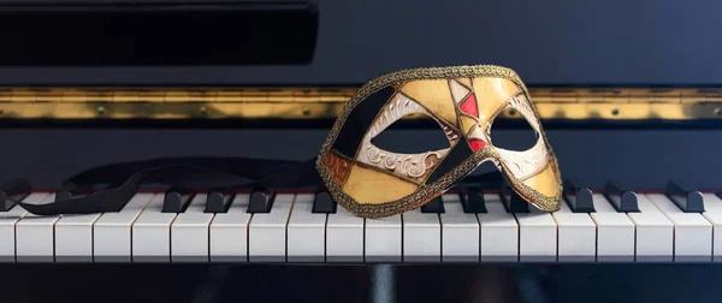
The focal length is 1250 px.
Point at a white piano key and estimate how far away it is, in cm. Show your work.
Pixel: (306, 232)
Opposite edges: (305, 194), (307, 261)
Apparent size = sqrt((307 - 305)^2 + (261 - 194)^2) = 67 px
Physical size ≈ 4.1 cm
Depth = focal length * physical size / apparent size = 1250 * 4.1 / 67 = 76.5 cm
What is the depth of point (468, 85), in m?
0.78
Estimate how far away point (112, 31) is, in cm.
86.3
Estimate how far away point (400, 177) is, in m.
0.78
